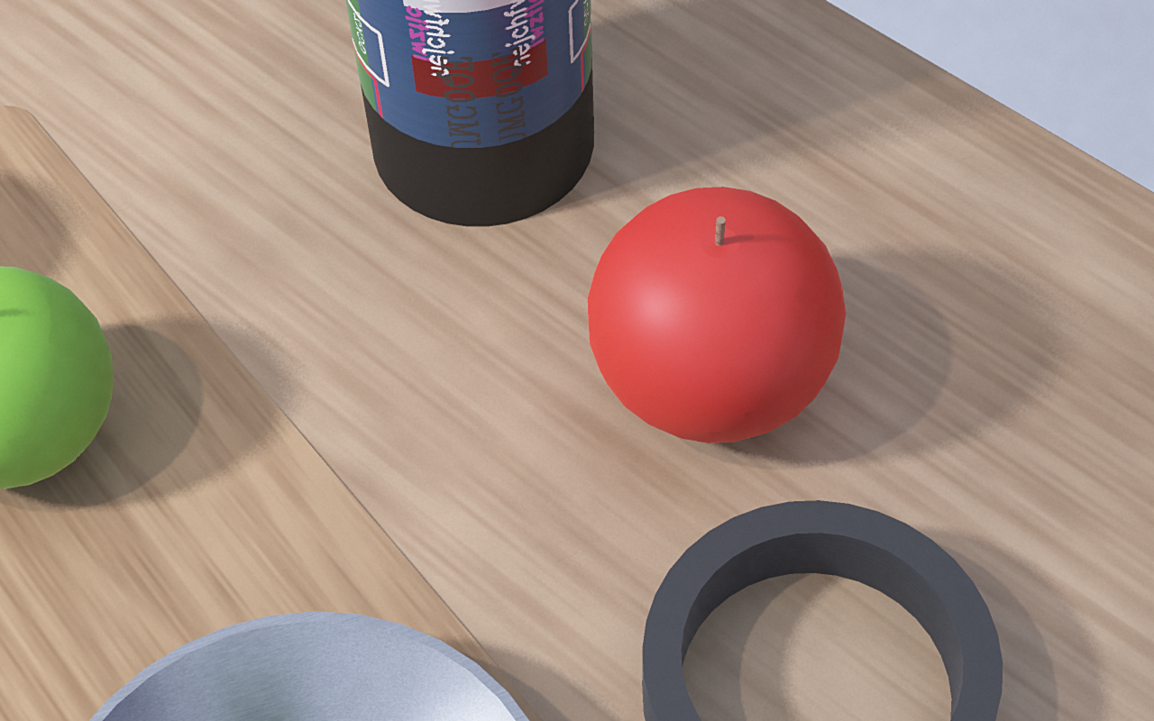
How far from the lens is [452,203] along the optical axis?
2.085ft

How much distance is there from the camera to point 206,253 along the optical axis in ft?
2.103

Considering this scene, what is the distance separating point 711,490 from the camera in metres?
0.585

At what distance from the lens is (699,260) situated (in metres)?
0.547

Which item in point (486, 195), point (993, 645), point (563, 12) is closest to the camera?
point (993, 645)

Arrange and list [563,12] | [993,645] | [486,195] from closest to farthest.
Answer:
1. [993,645]
2. [563,12]
3. [486,195]

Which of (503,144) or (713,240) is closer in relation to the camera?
(713,240)

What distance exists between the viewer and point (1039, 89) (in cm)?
184.0

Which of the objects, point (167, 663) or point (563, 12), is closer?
point (167, 663)

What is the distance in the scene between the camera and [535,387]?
608 mm

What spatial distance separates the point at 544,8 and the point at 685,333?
108 mm

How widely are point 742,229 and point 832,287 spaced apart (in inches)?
1.26

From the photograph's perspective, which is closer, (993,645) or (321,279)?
(993,645)

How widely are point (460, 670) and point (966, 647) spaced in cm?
13.7

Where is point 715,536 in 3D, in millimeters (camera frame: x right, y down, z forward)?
(39, 50, 549)

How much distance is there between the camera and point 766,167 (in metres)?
0.655

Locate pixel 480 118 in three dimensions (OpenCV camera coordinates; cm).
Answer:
(-3.0, -7.5, 60.0)

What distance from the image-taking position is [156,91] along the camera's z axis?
682mm

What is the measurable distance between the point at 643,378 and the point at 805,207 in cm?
12.1

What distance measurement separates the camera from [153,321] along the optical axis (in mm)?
625

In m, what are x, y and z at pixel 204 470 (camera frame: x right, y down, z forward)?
(-0.113, 0.034, 0.593)

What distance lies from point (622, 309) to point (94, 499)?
0.172m

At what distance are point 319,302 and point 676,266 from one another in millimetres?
138
